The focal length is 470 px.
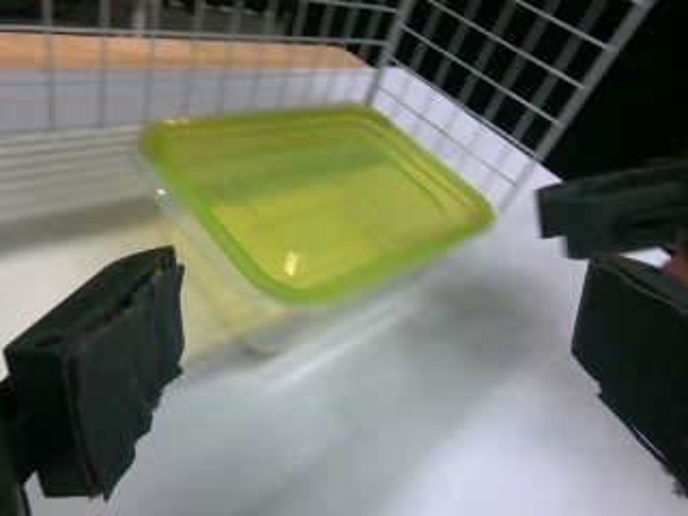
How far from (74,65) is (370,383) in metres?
0.277

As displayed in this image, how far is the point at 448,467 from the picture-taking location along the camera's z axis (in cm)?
20.0

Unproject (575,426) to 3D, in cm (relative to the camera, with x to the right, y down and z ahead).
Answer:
(12.0, 8.8, 24.3)

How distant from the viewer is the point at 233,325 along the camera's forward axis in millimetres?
197

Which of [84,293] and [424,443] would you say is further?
[424,443]

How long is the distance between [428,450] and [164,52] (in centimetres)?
34.5

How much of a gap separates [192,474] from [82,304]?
115mm

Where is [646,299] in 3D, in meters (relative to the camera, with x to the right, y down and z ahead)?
(0.051, 0.007, 0.079)

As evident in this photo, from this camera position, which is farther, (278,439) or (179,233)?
(179,233)

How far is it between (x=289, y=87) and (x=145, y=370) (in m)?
0.368

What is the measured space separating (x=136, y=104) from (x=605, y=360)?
29.6 centimetres

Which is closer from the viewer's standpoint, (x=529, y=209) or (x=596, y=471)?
(x=596, y=471)

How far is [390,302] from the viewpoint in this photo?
0.263 m

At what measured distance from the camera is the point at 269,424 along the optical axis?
7.30 inches

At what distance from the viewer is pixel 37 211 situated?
201 millimetres

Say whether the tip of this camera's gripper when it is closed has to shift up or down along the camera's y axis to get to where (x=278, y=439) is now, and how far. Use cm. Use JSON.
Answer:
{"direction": "down", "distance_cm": 6.4}

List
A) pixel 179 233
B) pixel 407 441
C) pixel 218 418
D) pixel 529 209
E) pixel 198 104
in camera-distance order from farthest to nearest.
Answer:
pixel 529 209 → pixel 198 104 → pixel 179 233 → pixel 407 441 → pixel 218 418

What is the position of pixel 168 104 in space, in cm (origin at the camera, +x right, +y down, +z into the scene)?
(-11.6, -10.2, 30.6)

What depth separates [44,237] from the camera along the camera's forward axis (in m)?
0.192

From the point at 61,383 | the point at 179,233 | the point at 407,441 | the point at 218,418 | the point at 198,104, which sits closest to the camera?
the point at 61,383

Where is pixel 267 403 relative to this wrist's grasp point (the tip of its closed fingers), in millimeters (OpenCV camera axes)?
(-39, 52, 78)

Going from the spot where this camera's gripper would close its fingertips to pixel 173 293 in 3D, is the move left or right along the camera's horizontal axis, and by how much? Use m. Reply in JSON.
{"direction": "left", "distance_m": 0.040}

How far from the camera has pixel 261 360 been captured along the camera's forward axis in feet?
0.674

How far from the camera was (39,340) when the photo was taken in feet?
0.199

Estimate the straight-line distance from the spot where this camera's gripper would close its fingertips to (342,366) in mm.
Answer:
114

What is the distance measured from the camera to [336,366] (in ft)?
0.714

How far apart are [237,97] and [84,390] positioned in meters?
0.328
